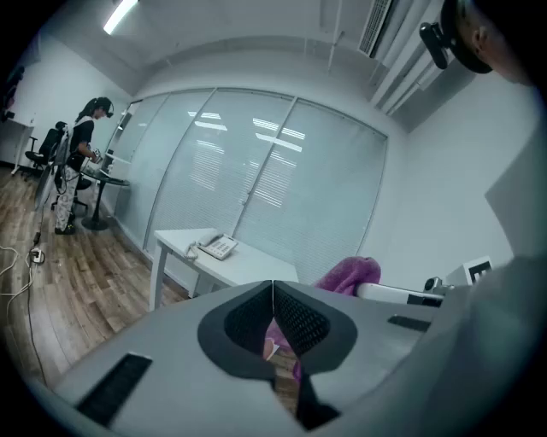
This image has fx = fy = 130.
How far into the scene is the spot at (379,153), counting from the camera?
1. 586 millimetres 2. 1783 millimetres 3. 336 millimetres 4. 1022 millimetres
4

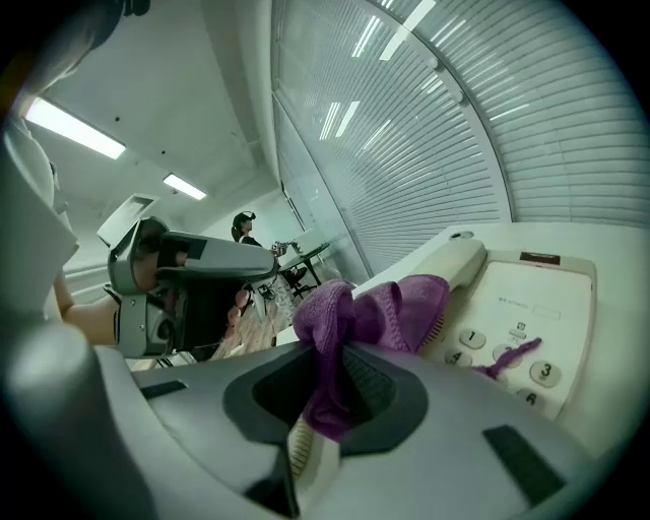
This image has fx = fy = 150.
How far into the scene is the spot at (253,266), counting from the camera?
1. 218 millimetres 2. 382 millimetres 3. 125 millimetres
3

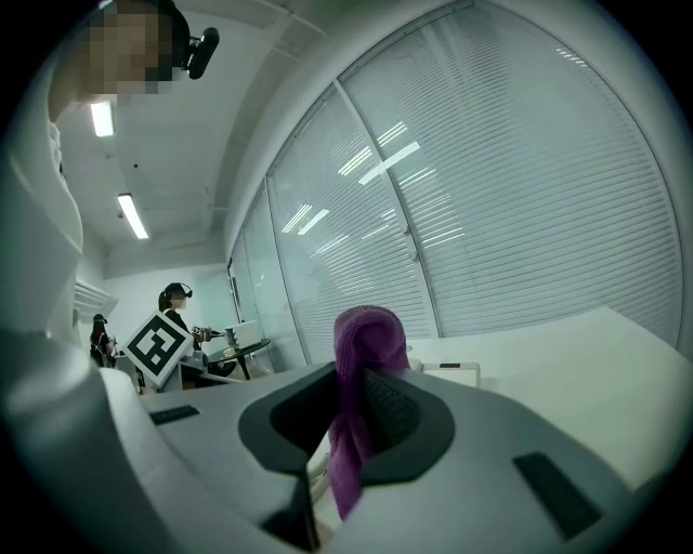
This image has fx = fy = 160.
How far into the scene is the spot at (380,301), counting from the camera?
1. 3254 millimetres 2. 1984 millimetres 3. 1210 millimetres 4. 737 millimetres
4

